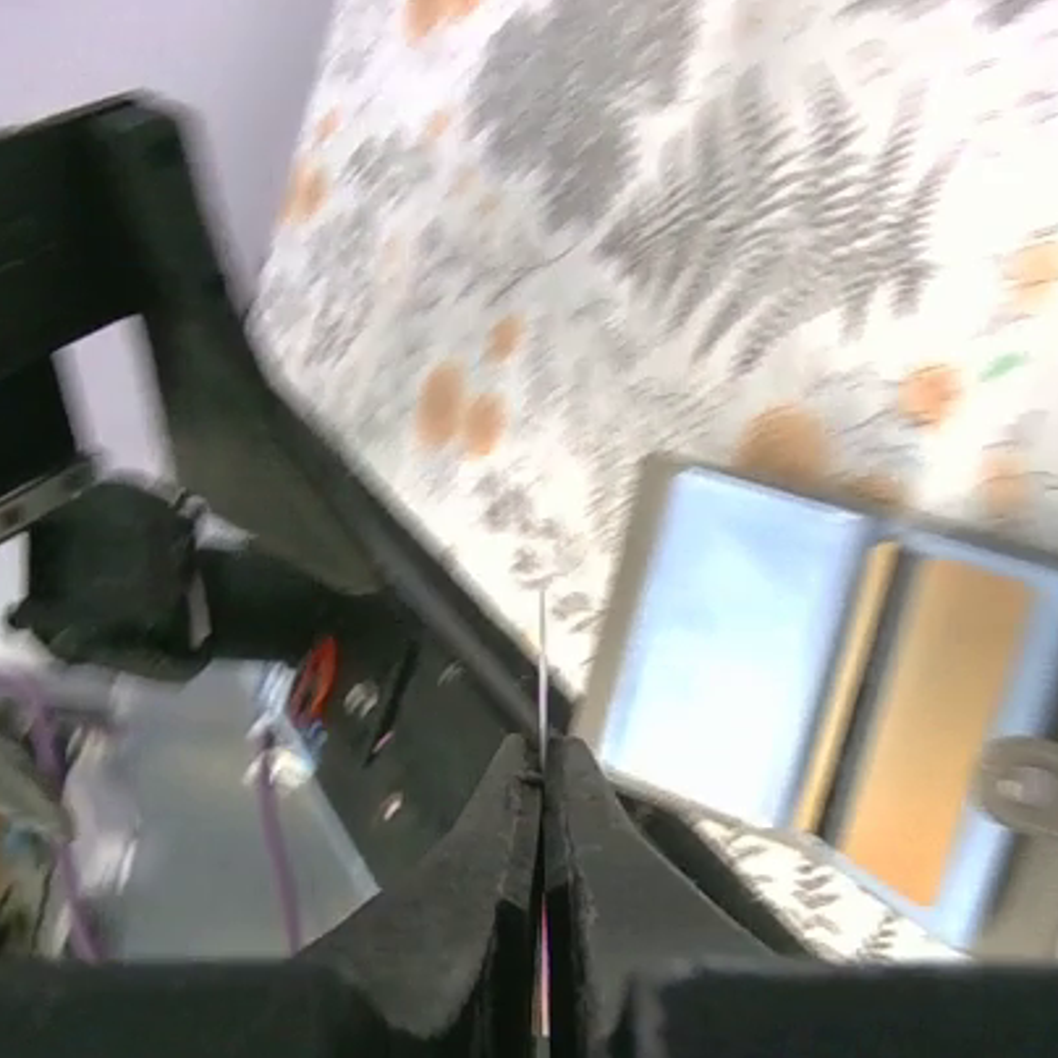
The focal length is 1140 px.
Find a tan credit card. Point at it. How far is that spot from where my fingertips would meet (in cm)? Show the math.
Where the fingertips would meet: pixel (546, 755), depth ≈ 14.9 cm
Tan credit card: pixel (954, 640), depth ≈ 28.6 cm
Ahead = object depth - fingertip depth = 28.6 - 14.9 = 13.7 cm
Right of the fingertips ≈ 10.2 cm
Down from the fingertips ≈ -1.2 cm
Straight-line distance = sqrt(ahead^2 + right^2 + down^2) = sqrt(13.7^2 + 10.2^2 + (-1.2)^2) = 17.1 cm
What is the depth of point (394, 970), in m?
0.073
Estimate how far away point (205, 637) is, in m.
0.541
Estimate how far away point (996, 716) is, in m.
0.273
